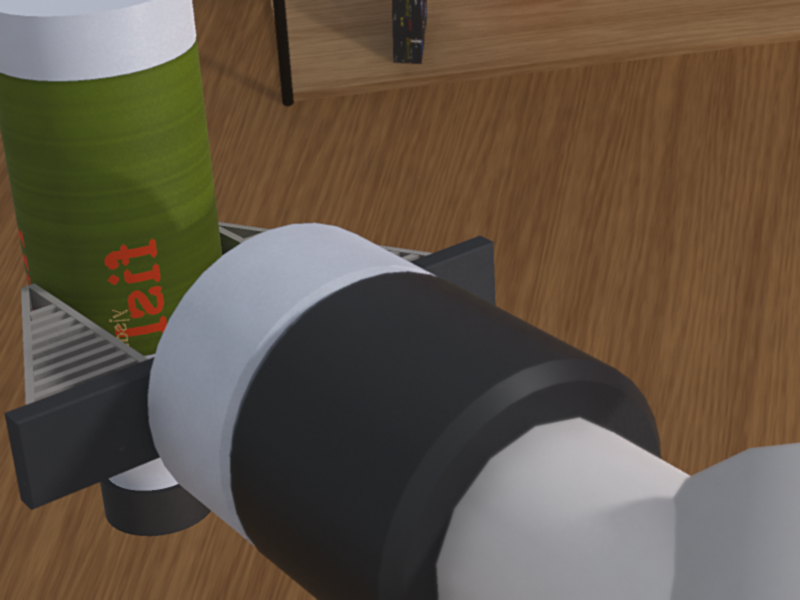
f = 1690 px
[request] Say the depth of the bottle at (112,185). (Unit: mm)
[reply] About 390 millimetres from the camera.
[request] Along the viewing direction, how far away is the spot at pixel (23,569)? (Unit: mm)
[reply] Somewhere near 1679 millimetres.
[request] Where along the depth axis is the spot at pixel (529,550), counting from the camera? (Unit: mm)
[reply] Roughly 279 millimetres.
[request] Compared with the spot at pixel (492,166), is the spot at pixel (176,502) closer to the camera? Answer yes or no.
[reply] Yes
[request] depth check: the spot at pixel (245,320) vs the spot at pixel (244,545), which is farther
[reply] The spot at pixel (244,545) is the more distant one.
